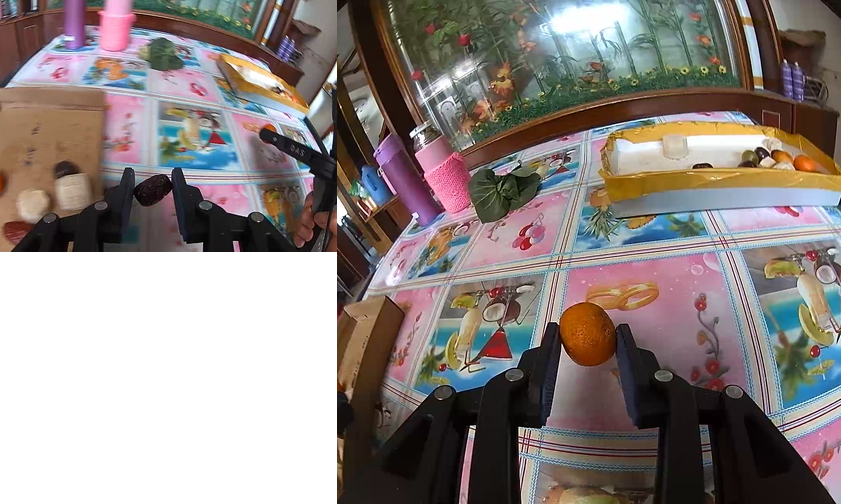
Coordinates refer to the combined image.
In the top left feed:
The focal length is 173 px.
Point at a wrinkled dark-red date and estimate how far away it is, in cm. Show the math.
Position in the image: (153, 190)
Endpoints: (137, 200), (170, 180)
Size in pixels = √((170 - 137)² + (200 - 180)²) = 39 px
Physical size ≈ 2.7 cm
Distance = focal length · physical size / size in pixels = 173 · 2.7 / 39 = 12.0 cm
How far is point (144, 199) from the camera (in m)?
0.111
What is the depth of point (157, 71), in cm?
36.6
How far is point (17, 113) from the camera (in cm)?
21.3
